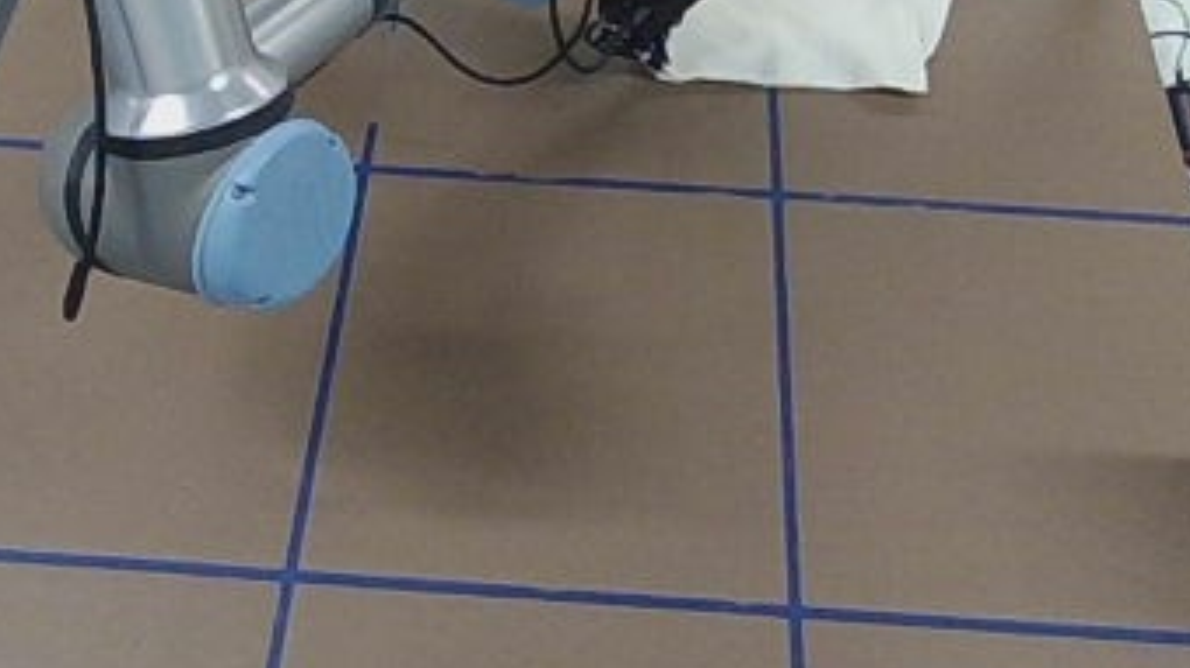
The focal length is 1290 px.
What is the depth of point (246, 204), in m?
0.722
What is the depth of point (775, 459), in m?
1.086
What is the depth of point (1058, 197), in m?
1.242
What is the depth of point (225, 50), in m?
0.728
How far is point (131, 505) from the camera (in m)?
1.059
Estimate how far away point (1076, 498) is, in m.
1.064
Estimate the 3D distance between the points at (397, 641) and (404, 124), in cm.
51.4
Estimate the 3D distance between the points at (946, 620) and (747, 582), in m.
0.155
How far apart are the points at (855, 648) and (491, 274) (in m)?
0.445
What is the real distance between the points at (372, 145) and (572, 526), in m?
0.436
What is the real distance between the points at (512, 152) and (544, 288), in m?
0.161
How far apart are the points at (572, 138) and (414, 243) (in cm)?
19.2
